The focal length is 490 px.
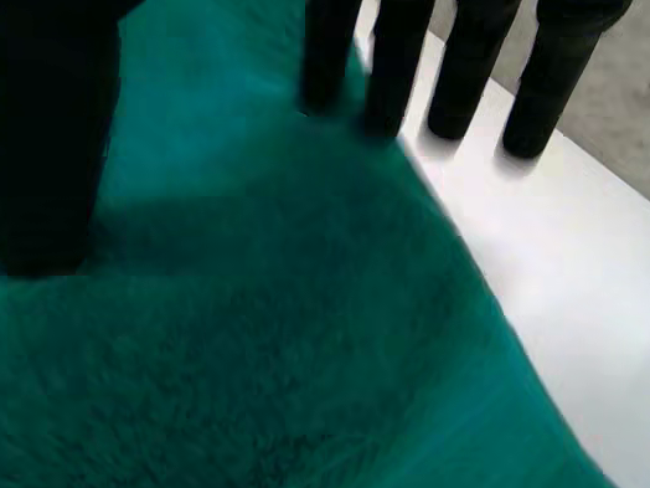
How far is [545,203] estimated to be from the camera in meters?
0.38

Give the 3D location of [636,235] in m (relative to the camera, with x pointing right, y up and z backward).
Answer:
(0.238, 0.007, -0.372)

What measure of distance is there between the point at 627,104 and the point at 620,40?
5.7 cm

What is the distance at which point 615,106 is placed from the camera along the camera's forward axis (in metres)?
0.45

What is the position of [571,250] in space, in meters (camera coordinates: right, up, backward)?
(0.173, -0.004, -0.343)

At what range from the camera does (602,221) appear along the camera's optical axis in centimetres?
37.6

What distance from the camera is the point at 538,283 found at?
31.2 cm

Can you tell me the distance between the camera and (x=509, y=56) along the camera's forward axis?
0.51m

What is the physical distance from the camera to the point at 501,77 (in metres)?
0.52

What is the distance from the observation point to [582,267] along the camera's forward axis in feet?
1.09

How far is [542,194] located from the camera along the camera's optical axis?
38.6 centimetres

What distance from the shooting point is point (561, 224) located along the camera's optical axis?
36.3 centimetres

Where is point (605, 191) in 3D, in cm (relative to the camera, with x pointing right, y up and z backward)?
(23.9, 4.4, -41.7)
